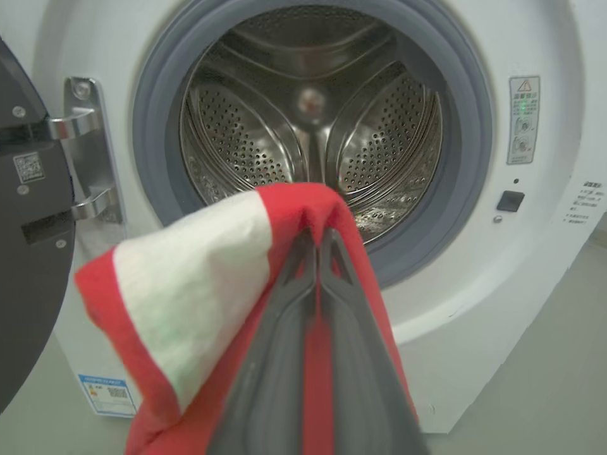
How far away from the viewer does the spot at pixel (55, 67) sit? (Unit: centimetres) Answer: 25.2 centimetres
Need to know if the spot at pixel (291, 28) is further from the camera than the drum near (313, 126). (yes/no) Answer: No
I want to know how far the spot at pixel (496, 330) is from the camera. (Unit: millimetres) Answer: 387 millimetres
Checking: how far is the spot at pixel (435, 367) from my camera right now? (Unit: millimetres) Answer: 429 millimetres
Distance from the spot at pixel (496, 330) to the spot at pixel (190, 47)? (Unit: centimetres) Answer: 46.3 centimetres
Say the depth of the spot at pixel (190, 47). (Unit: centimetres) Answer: 24.7 centimetres
